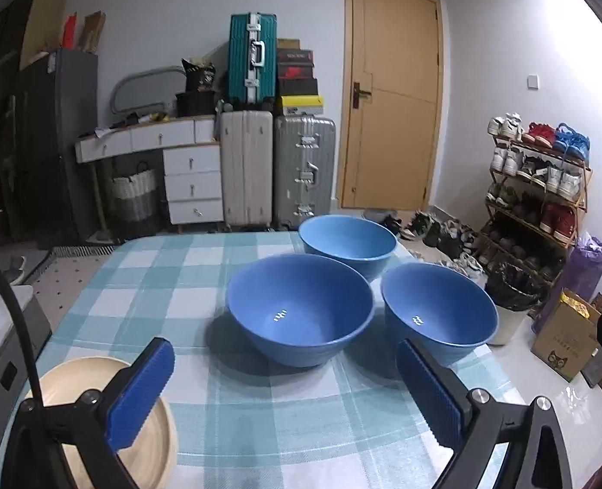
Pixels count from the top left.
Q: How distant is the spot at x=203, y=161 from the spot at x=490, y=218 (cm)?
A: about 187.1 centimeters
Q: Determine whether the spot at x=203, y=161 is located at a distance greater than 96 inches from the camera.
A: no
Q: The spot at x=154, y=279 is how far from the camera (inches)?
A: about 17.1 inches
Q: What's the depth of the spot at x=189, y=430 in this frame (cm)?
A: about 20.3 centimeters
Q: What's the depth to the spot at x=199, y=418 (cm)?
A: about 21.8 centimeters
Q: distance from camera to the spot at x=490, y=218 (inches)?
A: about 57.8 inches
